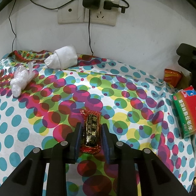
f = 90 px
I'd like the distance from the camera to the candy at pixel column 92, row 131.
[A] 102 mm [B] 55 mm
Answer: [A] 102 mm
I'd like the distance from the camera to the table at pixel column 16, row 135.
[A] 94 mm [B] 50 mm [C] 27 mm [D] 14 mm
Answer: [A] 94 mm
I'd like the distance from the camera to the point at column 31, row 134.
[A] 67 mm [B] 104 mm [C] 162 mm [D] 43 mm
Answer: [B] 104 mm
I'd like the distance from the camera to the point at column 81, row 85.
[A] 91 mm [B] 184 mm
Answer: [B] 184 mm
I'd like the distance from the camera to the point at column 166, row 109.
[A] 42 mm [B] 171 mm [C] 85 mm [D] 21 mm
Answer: [B] 171 mm
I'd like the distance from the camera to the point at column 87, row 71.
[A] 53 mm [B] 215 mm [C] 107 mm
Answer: [B] 215 mm
